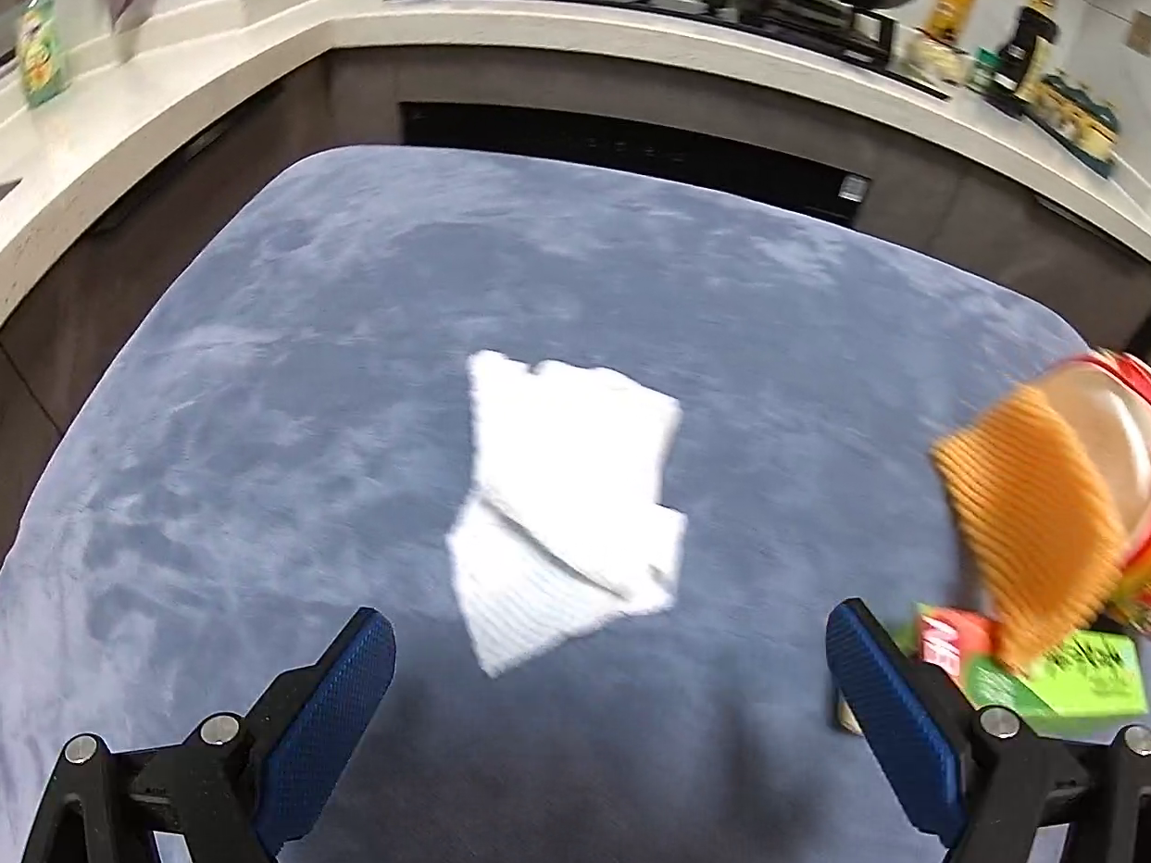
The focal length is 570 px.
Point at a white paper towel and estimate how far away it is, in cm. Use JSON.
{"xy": [565, 539], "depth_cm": 17.9}
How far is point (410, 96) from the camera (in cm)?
56.0
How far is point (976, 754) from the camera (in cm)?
6.3
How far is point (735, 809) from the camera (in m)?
0.149
